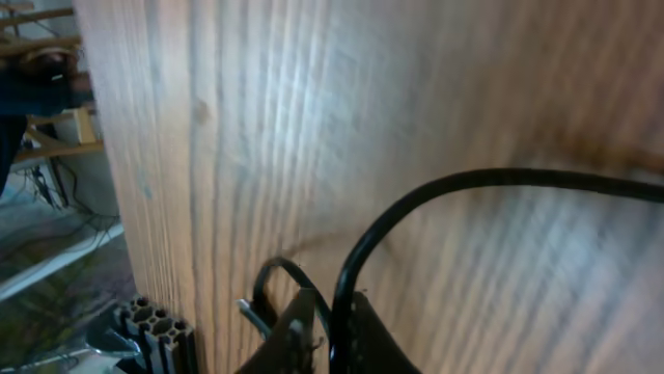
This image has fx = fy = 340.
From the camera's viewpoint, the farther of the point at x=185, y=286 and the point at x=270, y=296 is the point at x=185, y=286.
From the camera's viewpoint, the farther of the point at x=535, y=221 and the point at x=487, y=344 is the point at x=487, y=344.
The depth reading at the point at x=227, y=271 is twenty centimetres.
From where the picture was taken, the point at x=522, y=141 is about ten centimetres away.
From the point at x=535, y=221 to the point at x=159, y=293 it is twenty-four centimetres.
